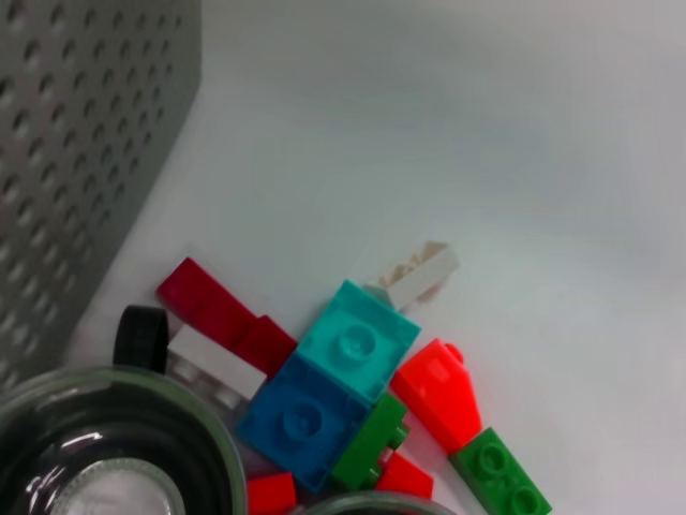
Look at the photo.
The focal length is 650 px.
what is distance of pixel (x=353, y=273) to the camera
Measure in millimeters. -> 238 mm.
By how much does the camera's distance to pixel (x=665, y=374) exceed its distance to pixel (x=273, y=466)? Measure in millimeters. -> 33 mm.
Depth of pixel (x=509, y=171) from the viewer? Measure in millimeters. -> 266 mm.
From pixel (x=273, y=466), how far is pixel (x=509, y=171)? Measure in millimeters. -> 148 mm.
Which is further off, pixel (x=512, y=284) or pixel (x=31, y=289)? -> Pixel (x=512, y=284).
